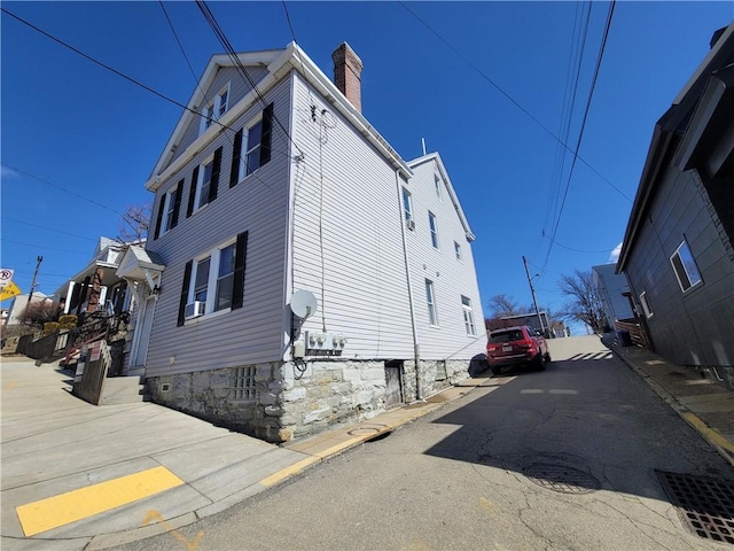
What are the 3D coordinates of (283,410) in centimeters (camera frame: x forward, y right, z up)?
(602, -152, -246)

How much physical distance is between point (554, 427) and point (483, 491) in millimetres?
2778

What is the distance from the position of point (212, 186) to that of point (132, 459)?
24.9 feet

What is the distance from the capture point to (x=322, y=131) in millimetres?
9148

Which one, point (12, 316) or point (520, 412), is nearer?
point (520, 412)

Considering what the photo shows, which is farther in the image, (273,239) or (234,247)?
(234,247)

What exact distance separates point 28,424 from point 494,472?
9.07m

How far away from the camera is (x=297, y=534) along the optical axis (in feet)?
10.2

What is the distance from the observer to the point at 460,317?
47.7ft

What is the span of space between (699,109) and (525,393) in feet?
22.0

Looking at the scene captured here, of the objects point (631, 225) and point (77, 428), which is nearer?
point (77, 428)

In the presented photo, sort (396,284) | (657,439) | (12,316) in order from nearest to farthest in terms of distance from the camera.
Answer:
1. (657,439)
2. (396,284)
3. (12,316)

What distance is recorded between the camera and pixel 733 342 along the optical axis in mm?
6262

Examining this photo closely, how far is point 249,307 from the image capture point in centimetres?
735

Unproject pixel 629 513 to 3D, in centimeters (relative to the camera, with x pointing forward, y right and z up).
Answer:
(303, 241, -219)

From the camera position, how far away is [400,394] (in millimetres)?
9484

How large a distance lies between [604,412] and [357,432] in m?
4.75

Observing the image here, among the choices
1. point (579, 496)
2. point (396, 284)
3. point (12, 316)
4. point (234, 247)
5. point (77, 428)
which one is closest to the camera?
point (579, 496)

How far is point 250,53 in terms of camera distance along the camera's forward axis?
990 centimetres

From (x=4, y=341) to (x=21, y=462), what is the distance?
29419 millimetres

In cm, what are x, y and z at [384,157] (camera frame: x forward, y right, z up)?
(1219, 66, 435)

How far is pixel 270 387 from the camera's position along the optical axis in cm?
632

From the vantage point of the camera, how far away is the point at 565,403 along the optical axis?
282 inches
